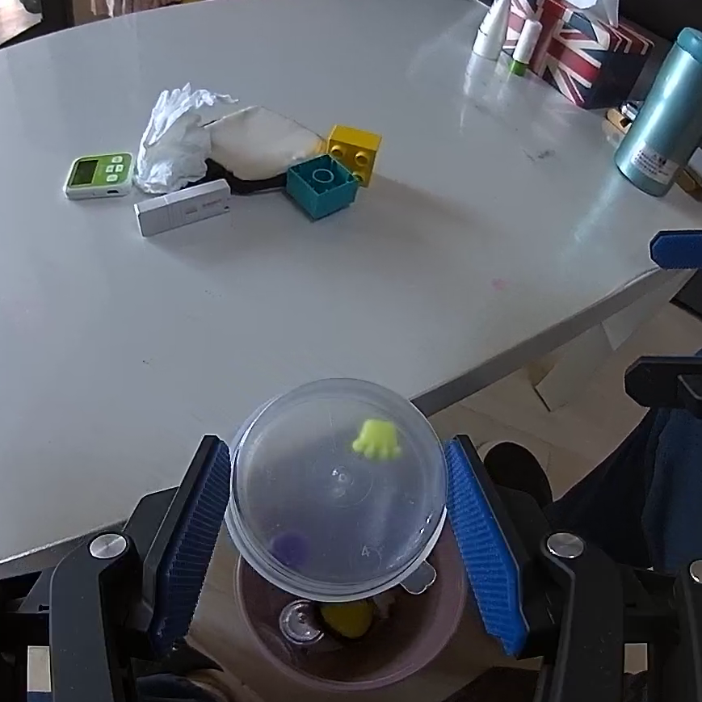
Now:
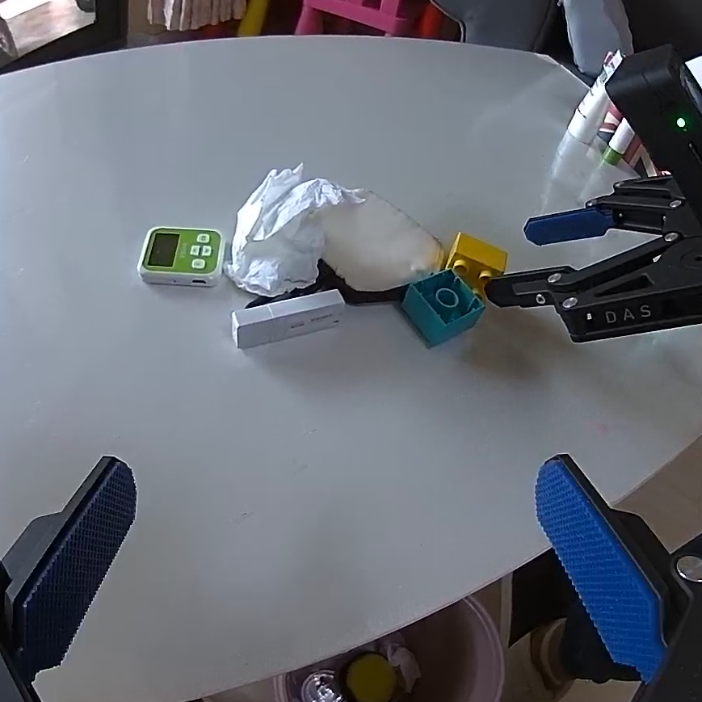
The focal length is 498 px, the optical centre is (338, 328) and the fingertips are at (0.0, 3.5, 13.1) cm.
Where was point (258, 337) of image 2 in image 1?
[158, 224]
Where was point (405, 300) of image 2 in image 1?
[288, 184]
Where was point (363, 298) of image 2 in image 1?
[251, 187]
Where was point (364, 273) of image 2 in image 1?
[250, 166]
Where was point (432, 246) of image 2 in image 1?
[314, 140]
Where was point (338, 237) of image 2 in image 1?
[228, 142]
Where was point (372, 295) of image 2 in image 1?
[258, 183]
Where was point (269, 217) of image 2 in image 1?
[160, 125]
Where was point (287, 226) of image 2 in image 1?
[174, 128]
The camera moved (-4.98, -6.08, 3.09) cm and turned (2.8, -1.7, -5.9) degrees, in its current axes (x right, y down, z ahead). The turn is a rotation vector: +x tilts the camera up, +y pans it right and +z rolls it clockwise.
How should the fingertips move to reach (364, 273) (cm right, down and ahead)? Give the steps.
In image 1: (250, 166)
Lens distortion: too large to triangulate
Estimated depth ≈ 27.2 cm
Right of the camera = (x - centre x) × depth / focal length = (364 - 338) × 27.2 / 498 = 1.4 cm
Down from the camera = (y - centre y) × depth / focal length = (273 - 328) × 27.2 / 498 = -3.0 cm
From the fingertips = (right, down, depth) - fingertips = (1.4, -3.0, 27.2) - (0.0, 3.5, 13.1) = (1.4, -6.5, 14.1) cm
Would the fingertips close on that exact spot? no
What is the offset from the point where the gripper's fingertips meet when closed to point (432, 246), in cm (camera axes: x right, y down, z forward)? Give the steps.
In image 1: (314, 140)
Lens distortion: small
With the camera's turn undone = (314, 140) rotated by (-2.8, 1.7, 5.9) degrees = (347, 167)
Disparity in x = 347 - 432 = -85 px
Pixels from centre = 347 - 338 = 9 px
Depth = (focal length × move right - pixels from centre × move ahead) / disparity = (498 × (-4.98) - 9 × 3.09) / (-85) = (-2480.04 - 27.81) / (-85) = -2507.85 / (-85) = 29.5 cm
Right of the camera = (x - centre x) × depth / focal length = (432 - 338) × 29.5 / 498 = 5.6 cm
Down from the camera = (y - centre y) × depth / focal length = (246 - 328) × 29.5 / 498 = -4.9 cm
From the fingertips = (right, down, depth) - fingertips = (5.6, -4.9, 29.5) - (0.0, 3.5, 13.1) = (5.6, -8.4, 16.4) cm
Would the fingertips close on that exact spot? no
